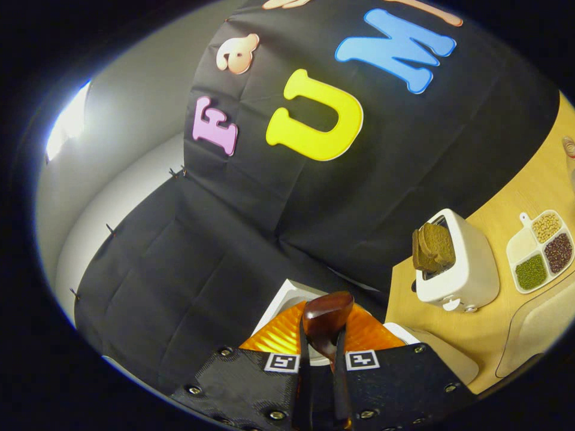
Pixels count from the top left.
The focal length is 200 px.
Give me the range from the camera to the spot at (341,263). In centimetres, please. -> 79.7 centimetres.
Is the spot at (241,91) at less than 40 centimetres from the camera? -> No.
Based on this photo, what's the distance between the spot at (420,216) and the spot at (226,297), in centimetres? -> 99.9 centimetres.
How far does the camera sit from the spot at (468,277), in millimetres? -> 189 millimetres.
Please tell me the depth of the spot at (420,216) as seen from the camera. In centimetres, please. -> 53.3 centimetres.
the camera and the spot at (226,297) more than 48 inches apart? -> No.
